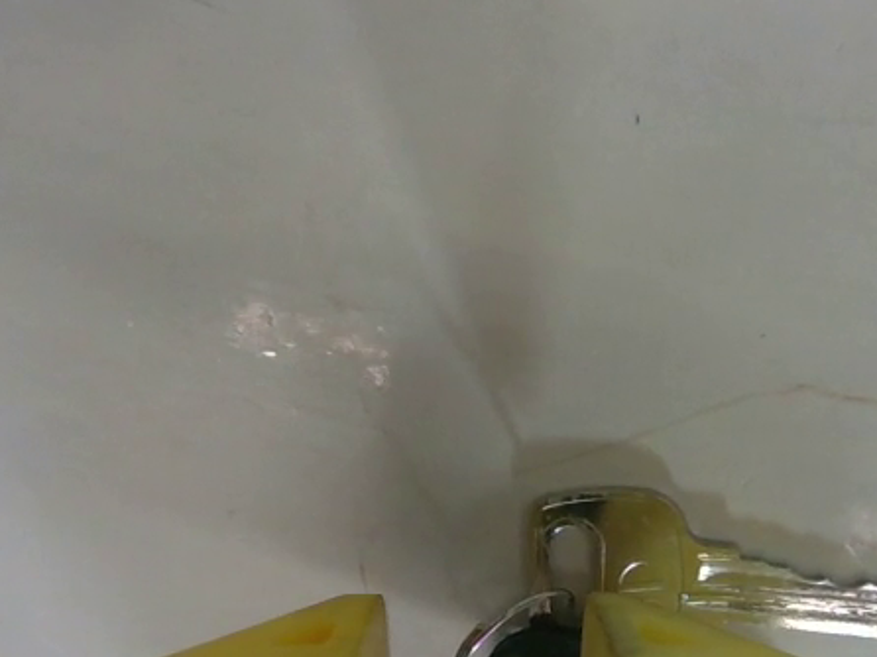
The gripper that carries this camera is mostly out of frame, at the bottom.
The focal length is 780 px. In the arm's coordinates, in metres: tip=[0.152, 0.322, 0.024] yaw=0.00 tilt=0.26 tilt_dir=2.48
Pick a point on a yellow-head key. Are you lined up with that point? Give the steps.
Yellow-head key: at (775, 591)
Going straight down, the gripper lands at: (504, 580)
Offset right in the image ≈ 0.035 m
Offset up in the image ≈ 0.003 m
Image right, in the arm's axes = (cos(yaw), sin(yaw)) = (cos(0.00), sin(0.00)) = (1.000, 0.000)
Image up, in the arm's axes = (-sin(yaw), cos(yaw)) = (0.000, 1.000)
Move = offset right × image right + offset up × image up = 0.035 × (1.000, 0.000) + 0.003 × (0.000, 1.000) = (0.035, 0.003) m
Goal = tip + move = (0.152, 0.322) + (0.035, 0.003) = (0.187, 0.325) m
Length of the move = √(0.035² + 0.003²) = 0.035 m
Lined up (within 0.02 m)? 0.035 ≥ 0.02, so no
